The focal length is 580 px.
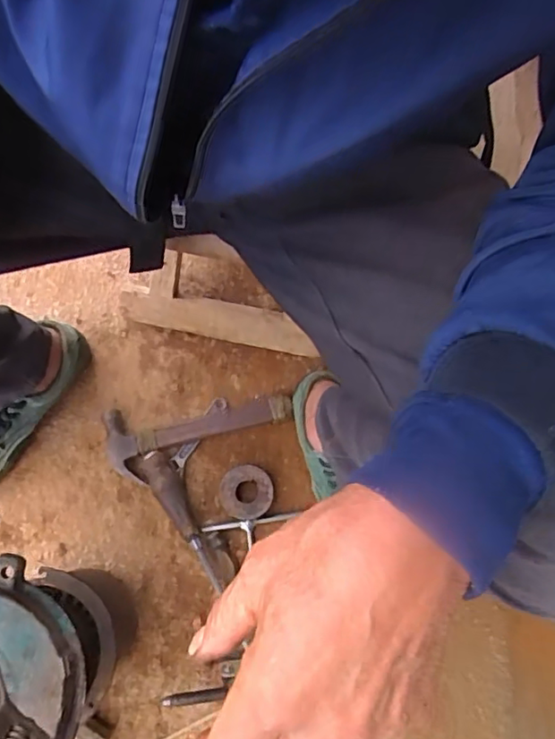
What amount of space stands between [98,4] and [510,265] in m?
0.218

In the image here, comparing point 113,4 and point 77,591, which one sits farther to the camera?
point 77,591

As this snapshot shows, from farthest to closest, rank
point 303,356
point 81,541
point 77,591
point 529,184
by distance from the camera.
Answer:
point 303,356
point 81,541
point 77,591
point 529,184

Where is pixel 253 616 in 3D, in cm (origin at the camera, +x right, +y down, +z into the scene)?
(-1.0, 10.6, 25.1)

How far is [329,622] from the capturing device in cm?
21.5

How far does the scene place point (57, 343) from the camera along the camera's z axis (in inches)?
27.47

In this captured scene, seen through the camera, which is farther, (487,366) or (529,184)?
(529,184)

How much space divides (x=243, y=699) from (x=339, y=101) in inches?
9.83

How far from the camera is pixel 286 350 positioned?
0.809 metres

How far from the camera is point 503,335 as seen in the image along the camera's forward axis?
10.28 inches

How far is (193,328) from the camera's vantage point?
802 mm

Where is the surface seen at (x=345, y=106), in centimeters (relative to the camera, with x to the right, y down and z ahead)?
(3.1, -11.8, 26.1)

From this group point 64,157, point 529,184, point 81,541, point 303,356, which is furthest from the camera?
point 303,356

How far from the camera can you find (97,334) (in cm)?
81.1

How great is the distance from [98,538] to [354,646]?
585 mm

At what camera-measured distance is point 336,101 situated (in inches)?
10.26

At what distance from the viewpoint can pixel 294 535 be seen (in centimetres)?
24.0

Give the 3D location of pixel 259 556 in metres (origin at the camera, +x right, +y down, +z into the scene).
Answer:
(-0.008, 0.080, 0.250)

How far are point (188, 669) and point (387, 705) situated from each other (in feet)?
1.815

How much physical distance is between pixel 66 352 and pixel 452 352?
1.811 ft

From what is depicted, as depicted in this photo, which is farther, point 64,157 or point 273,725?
point 64,157

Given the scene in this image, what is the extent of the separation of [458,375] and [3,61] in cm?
27.2

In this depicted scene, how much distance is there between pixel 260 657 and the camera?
0.220 m
